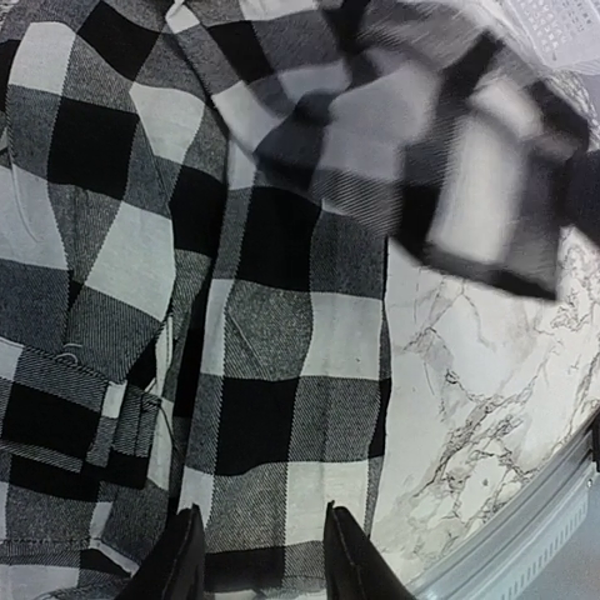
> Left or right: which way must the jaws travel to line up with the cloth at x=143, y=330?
Left.
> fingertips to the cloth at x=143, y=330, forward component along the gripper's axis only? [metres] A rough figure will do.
Approximately 0.08 m.
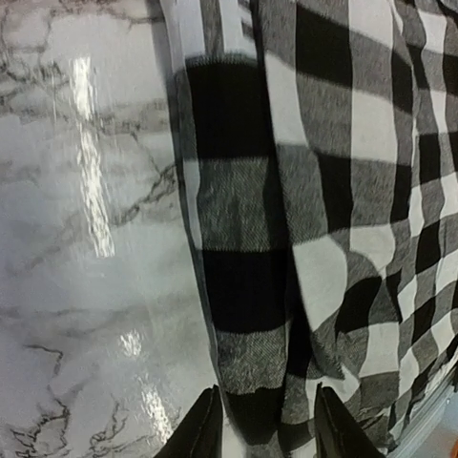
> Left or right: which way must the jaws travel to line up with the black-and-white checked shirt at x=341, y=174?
Right.
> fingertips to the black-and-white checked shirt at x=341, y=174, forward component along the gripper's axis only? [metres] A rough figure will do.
Approximately 0.09 m.
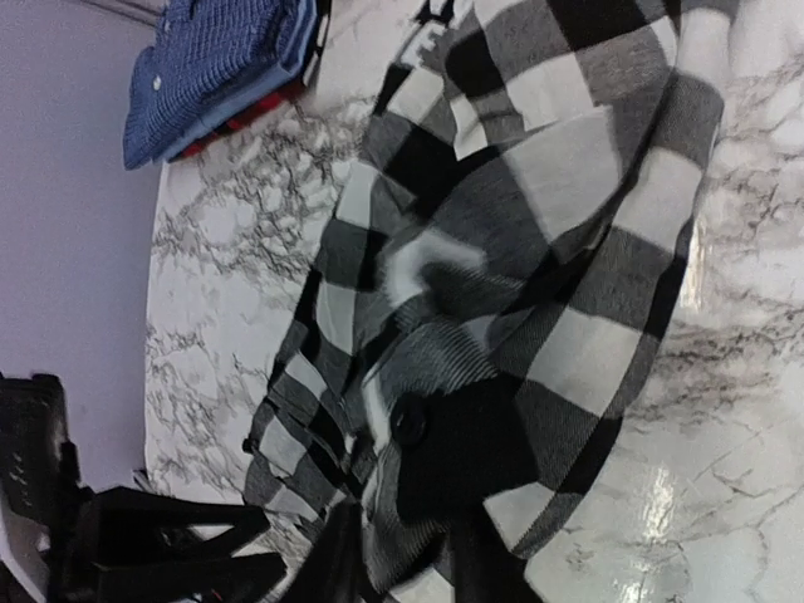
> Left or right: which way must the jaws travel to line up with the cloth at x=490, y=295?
Right.
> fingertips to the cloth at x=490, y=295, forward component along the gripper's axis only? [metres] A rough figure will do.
Approximately 0.11 m.
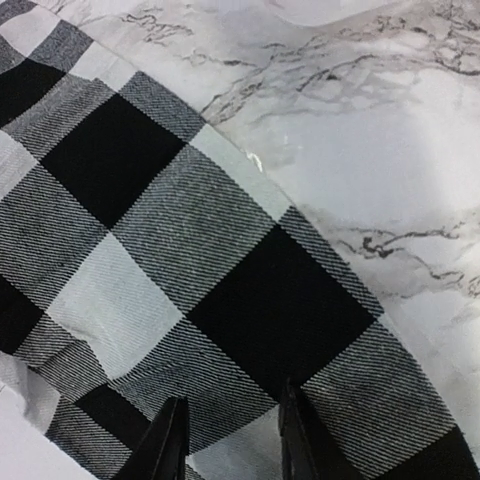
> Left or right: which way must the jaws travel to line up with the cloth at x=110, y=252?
Left.
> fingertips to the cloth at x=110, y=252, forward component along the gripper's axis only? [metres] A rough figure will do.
Approximately 0.04 m.
